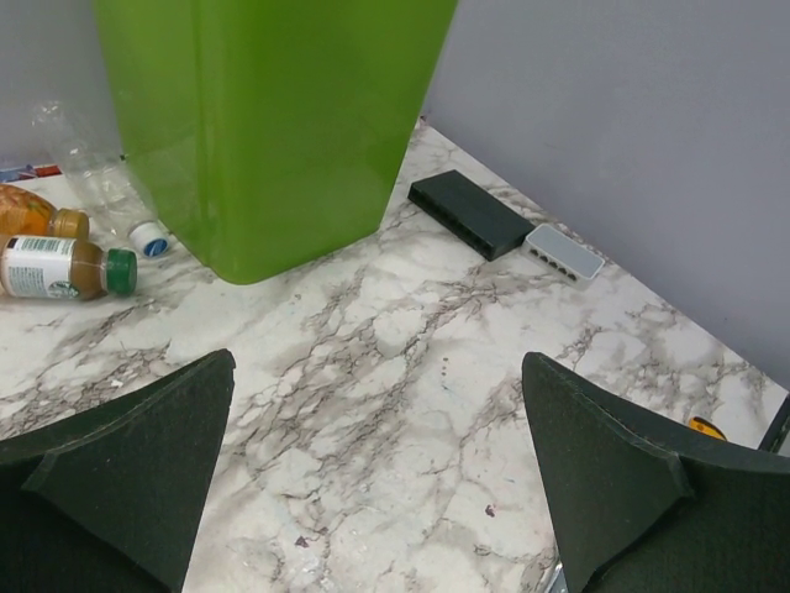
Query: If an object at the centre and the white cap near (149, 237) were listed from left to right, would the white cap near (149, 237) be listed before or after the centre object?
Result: Before
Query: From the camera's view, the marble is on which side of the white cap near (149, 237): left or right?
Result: Right
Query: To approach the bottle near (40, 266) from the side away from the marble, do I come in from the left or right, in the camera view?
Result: Left
